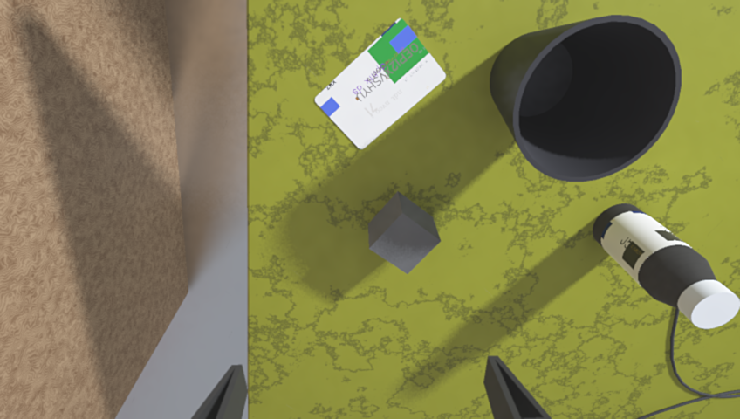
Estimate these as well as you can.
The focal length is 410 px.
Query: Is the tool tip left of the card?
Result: yes
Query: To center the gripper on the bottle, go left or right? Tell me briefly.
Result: right
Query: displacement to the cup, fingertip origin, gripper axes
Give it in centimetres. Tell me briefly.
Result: The move is 16.0 cm to the right, 4.4 cm up and 19.7 cm forward.
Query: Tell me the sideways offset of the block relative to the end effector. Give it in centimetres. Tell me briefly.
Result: Roughly 3.2 cm to the right.
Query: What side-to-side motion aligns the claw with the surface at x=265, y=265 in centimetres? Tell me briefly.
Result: It's 8.7 cm to the left.
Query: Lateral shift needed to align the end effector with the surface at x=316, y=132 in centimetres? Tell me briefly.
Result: That's 3.4 cm to the left.
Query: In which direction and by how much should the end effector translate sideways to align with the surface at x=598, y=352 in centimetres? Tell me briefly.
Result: My estimate is 25.1 cm to the right.
